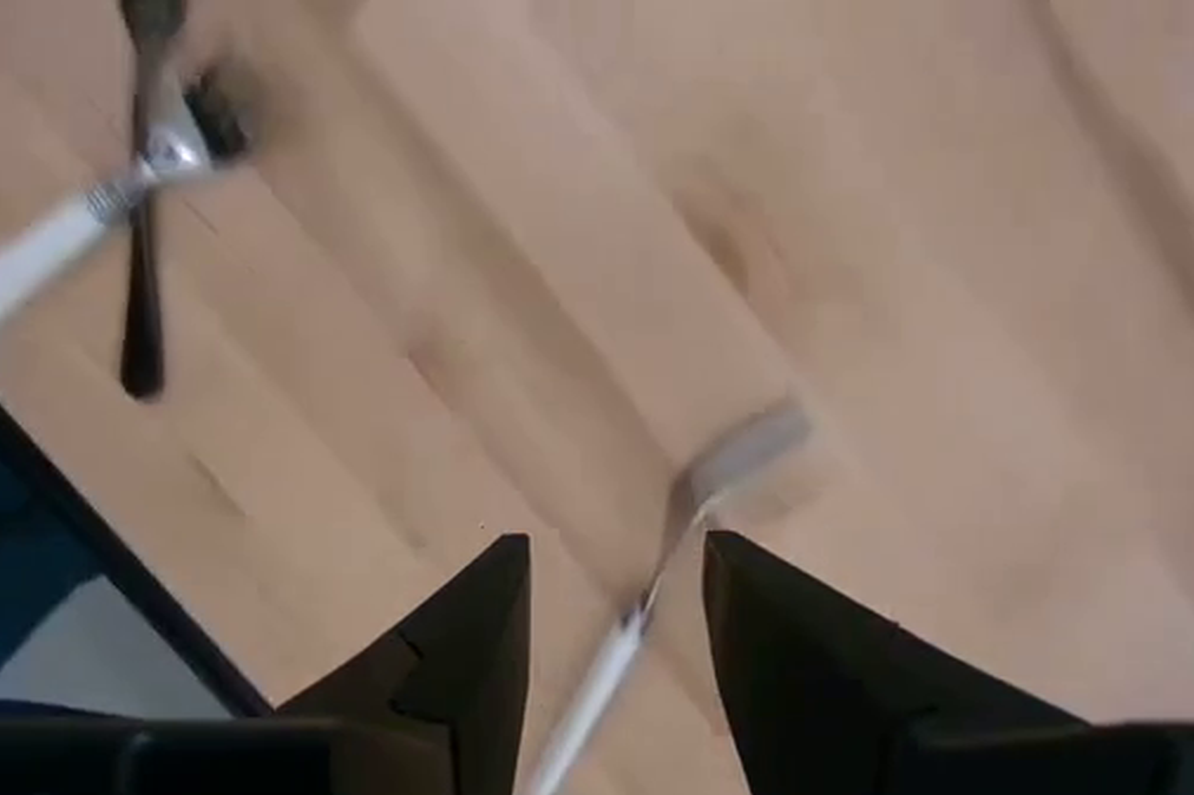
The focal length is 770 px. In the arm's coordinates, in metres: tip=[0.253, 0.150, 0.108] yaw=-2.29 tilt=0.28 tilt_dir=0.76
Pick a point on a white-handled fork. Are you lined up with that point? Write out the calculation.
White-handled fork: at (635, 619)
Spot straight below the gripper: (703, 360)
Error right in the image ≈ -0.016 m
Error up in the image ≈ -0.085 m
Image right, in the arm's axes = (cos(yaw), sin(yaw)) = (cos(-2.29), sin(-2.29)) = (-0.659, -0.752)
Image up, in the arm's axes = (-sin(yaw), cos(yaw)) = (0.752, -0.659)
Move = error right · image right + error up · image up = -0.016 · (-0.659, -0.752) + (-0.085) · (0.752, -0.659) = (-0.053, 0.068) m
Target = tip + move = (0.253, 0.150) + (-0.053, 0.068) = (0.200, 0.218) m
Length of the move = √((-0.053)² + 0.068²) = 0.086 m
Lined up (within 0.02 m)? 0.086 ≥ 0.02, so no
